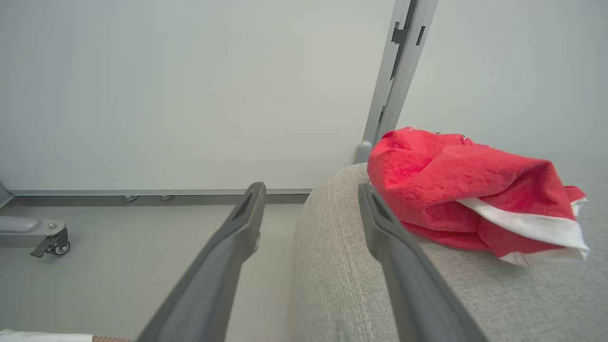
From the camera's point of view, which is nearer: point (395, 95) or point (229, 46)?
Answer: Point (229, 46)
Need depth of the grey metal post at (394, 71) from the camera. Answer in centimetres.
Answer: 50.8 centimeters
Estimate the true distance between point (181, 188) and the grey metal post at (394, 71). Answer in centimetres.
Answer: 60.8 centimeters
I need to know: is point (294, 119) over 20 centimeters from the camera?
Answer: Yes
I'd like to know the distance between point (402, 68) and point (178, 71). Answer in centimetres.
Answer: 46.9 centimeters
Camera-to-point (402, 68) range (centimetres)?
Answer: 50.3 centimeters
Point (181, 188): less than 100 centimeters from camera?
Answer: Yes
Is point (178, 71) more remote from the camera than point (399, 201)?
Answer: Yes
